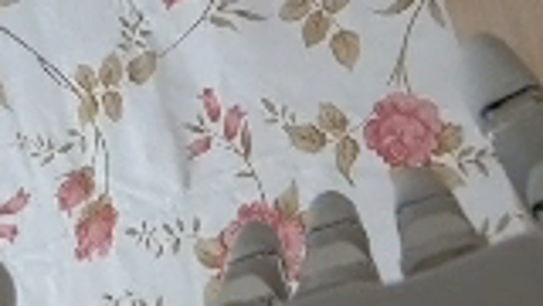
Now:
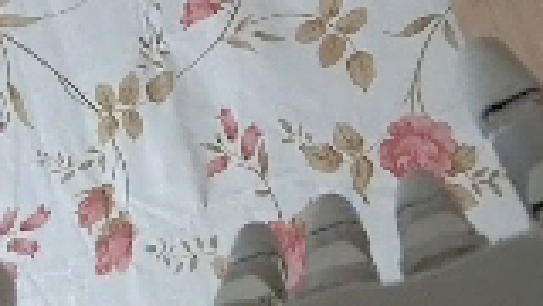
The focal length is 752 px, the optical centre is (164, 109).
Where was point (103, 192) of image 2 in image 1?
[83, 175]
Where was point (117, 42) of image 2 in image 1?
[97, 22]
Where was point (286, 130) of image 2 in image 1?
[269, 110]
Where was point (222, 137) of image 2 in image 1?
[204, 118]
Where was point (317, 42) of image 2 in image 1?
[301, 21]
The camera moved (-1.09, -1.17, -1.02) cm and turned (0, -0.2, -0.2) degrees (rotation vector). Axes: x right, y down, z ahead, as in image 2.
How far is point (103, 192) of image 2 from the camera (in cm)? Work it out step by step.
Same point in image 1: (83, 175)
Lens distortion: small, but non-square pixels can throw off triangulation
Depth: about 53.9 cm
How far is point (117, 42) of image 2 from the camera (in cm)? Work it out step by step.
Same point in image 1: (97, 22)
Lens distortion: small, but non-square pixels can throw off triangulation
Depth: about 55.3 cm
